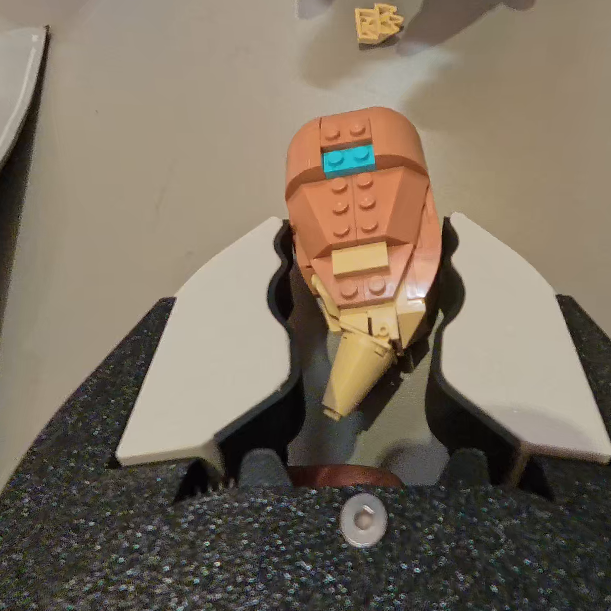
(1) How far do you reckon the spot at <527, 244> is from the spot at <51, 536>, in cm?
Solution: Around 14.2 centimeters.
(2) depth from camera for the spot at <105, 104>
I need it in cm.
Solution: Around 19.0 centimeters.
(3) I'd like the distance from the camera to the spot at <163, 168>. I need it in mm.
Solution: Roughly 177 millimeters from the viewpoint.
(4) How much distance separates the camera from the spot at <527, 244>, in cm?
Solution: Maybe 13.2 centimeters.
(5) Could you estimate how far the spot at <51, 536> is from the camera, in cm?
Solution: Approximately 6.3 centimeters.
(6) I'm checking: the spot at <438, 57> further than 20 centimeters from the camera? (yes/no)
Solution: no
